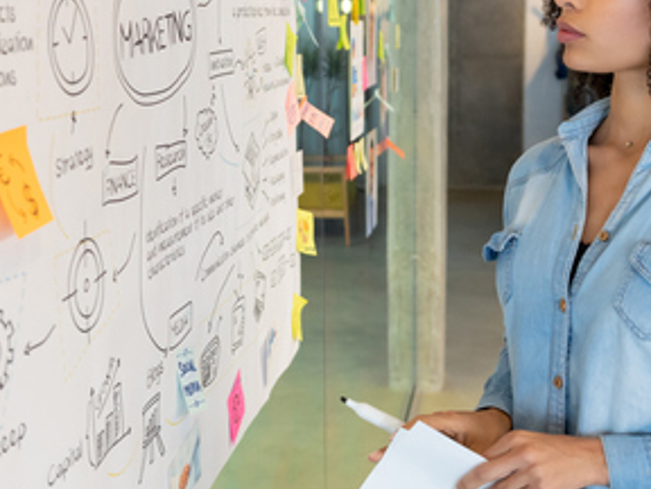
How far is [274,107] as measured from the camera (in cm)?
167

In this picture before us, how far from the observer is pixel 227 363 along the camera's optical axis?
1.42 metres

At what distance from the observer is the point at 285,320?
1805 millimetres

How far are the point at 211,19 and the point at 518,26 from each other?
8.85 meters

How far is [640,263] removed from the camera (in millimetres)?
1260

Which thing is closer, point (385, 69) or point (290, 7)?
point (290, 7)

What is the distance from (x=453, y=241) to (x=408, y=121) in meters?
3.97

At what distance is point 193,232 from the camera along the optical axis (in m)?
1.24

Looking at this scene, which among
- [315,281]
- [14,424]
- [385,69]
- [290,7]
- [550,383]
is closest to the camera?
[14,424]

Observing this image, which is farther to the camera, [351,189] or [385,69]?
[385,69]

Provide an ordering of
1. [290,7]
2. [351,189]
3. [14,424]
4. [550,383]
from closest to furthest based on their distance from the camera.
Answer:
1. [14,424]
2. [550,383]
3. [290,7]
4. [351,189]

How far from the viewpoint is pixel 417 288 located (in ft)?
14.6

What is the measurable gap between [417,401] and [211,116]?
11.0ft

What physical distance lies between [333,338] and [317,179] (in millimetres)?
425

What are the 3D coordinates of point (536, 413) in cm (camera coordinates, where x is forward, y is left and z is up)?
(143, -30, -24)

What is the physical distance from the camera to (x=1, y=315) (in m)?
0.75

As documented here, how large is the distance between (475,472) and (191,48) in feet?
2.02

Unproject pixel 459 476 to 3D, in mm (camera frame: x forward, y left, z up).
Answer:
(1235, -165, -279)

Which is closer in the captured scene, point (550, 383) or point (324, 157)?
point (550, 383)

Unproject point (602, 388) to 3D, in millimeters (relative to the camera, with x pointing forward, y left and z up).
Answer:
(1298, -362, -184)

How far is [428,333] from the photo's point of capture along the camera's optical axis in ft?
14.7

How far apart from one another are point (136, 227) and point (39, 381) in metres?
0.25

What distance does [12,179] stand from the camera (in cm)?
75
